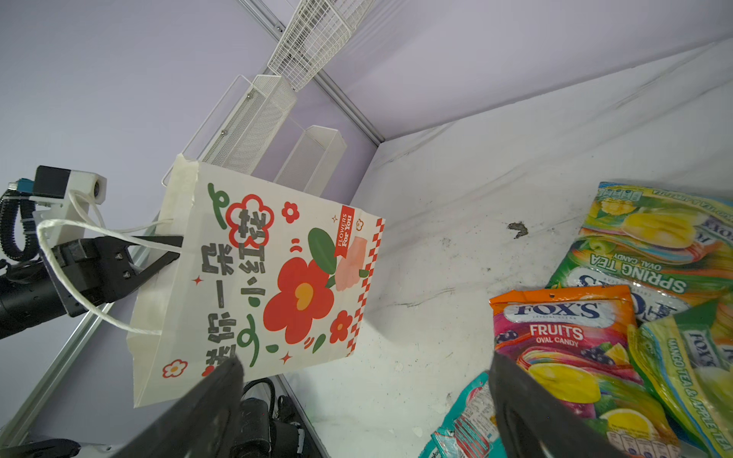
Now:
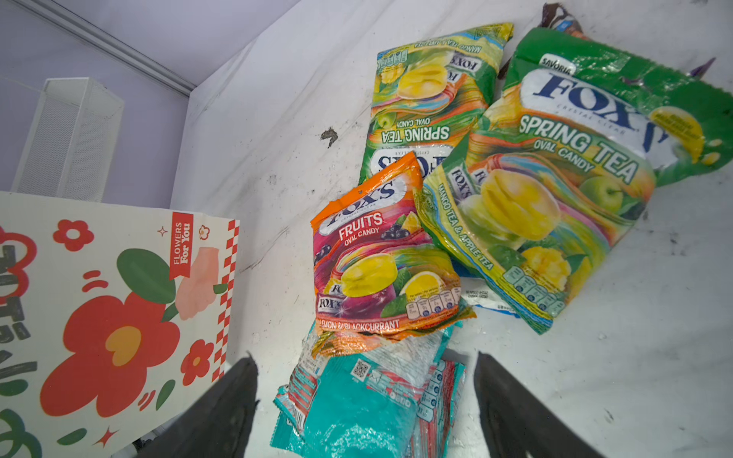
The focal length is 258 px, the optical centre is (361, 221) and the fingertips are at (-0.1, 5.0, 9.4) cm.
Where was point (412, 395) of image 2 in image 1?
out of view
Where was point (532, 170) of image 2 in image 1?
out of view
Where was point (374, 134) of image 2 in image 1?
[581, 252]
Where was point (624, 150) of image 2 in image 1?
out of view
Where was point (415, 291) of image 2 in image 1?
[619, 423]
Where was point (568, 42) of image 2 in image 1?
out of view
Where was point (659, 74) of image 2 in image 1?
out of view
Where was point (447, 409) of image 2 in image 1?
out of view
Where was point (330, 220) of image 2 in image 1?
[516, 309]
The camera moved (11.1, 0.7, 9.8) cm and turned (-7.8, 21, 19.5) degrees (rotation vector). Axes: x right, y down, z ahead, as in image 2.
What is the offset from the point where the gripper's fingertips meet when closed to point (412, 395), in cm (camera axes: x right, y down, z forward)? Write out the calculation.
In image 1: out of view, so can't triangulate
Depth ≈ 18.1 cm
Right of the camera ≈ 3.5 cm
Down from the camera ≈ 11.5 cm
Offset = (right, down, depth) - fingertips = (3.5, 11.5, 18.1) - (-0.1, 5.0, 9.4) = (3.6, 6.5, 8.7) cm
Between the fingers? no
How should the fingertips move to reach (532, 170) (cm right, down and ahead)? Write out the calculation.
In image 1: out of view, so can't triangulate
Depth ≈ 16.2 cm
Right of the camera ≈ 10.8 cm
Down from the camera ≈ -3.0 cm
Offset = (right, down, depth) - fingertips = (10.8, -3.0, 16.2) - (-0.1, 5.0, 9.4) = (10.9, -8.0, 6.8) cm
Between the fingers? no
